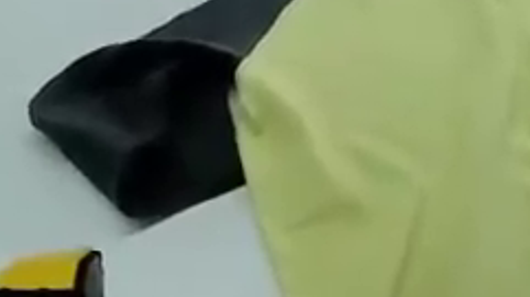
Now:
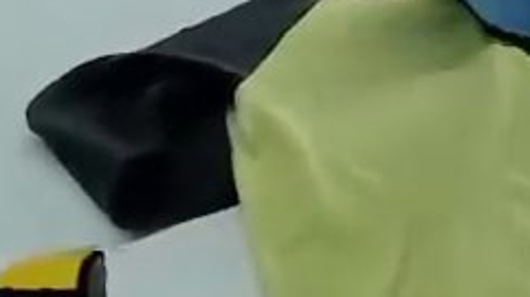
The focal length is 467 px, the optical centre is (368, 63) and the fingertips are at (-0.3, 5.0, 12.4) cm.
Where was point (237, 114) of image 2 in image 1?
[239, 94]
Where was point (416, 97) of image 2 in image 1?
[417, 65]
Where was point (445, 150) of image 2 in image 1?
[449, 116]
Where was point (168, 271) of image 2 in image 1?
[177, 255]
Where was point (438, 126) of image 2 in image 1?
[441, 92]
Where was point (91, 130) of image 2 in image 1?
[94, 123]
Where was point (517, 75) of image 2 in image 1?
[518, 38]
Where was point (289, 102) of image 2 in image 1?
[290, 78]
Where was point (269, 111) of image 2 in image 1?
[270, 88]
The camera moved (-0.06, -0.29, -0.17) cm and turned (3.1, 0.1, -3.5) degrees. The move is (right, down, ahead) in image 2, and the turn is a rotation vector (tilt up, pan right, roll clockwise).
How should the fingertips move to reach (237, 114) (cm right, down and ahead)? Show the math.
In image 1: (239, 94)
Lens distortion: small
With the camera's turn undone = (239, 94) rotated by (-3.1, -0.1, 3.5) degrees = (235, 111)
Shift in y = 111 − 114 = -3 px, too small to triangulate
Depth ≈ 30.0 cm
Right of the camera ≈ -8.7 cm
Down from the camera ≈ 3.3 cm
From the fingertips = (right, down, depth) − fingertips = (-8.7, 3.3, 30.0) − (-0.3, 5.0, 12.4) = (-8.4, -1.7, 17.6) cm
If I closed now, would that point be between the fingertips? no
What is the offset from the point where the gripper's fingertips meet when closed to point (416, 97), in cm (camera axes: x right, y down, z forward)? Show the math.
In image 1: (417, 65)
Lens distortion: small
With the camera's turn undone = (417, 65) rotated by (-3.1, -0.1, 3.5) degrees = (415, 93)
Shift in y = 93 − 97 = -4 px, too small to triangulate
Depth ≈ 32.8 cm
Right of the camera = (x − centre x) × depth / focal length = (416 − 368) × 32.8 / 467 = 3.4 cm
Down from the camera = (y − centre y) × depth / focal length = (97 − 63) × 32.8 / 467 = 2.4 cm
From the fingertips = (right, down, depth) − fingertips = (3.4, 2.4, 32.8) − (-0.3, 5.0, 12.4) = (3.7, -2.6, 20.4) cm
If I closed now, would that point be between the fingertips? no
